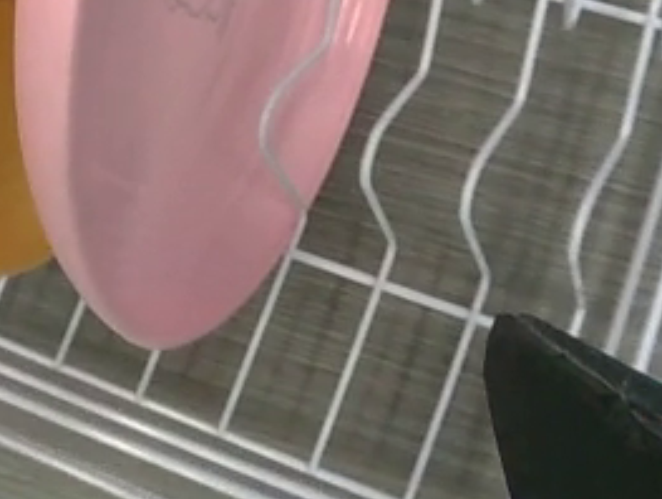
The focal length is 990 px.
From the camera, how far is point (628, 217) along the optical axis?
338mm

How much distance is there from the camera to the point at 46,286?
345 mm

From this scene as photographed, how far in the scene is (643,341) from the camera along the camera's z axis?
32.9 centimetres

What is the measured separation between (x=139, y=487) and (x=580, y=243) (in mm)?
168

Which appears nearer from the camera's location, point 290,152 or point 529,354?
point 529,354

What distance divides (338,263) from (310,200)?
0.92 inches

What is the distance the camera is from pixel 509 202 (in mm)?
341

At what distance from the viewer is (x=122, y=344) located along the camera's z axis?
340 millimetres

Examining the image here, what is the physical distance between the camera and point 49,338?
13.46 inches

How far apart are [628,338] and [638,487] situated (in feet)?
0.770

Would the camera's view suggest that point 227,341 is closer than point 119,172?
No

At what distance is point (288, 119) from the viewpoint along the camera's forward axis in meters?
0.309

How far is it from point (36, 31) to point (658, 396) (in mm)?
118

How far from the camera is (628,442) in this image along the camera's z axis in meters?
0.106

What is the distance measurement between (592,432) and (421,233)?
226 millimetres

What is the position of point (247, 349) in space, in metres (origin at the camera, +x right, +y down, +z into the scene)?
(-0.029, 0.034, 0.336)

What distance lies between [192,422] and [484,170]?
131 millimetres

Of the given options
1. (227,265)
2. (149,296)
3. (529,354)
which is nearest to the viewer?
(529,354)

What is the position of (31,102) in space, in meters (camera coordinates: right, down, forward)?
(-0.055, -0.027, 0.176)

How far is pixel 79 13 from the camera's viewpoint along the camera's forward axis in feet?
0.560

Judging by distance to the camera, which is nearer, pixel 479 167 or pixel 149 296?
pixel 149 296

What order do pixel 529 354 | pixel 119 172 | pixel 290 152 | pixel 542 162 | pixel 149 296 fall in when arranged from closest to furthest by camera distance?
pixel 529 354
pixel 119 172
pixel 149 296
pixel 290 152
pixel 542 162

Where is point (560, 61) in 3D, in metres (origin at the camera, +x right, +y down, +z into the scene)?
(0.078, -0.065, 0.349)
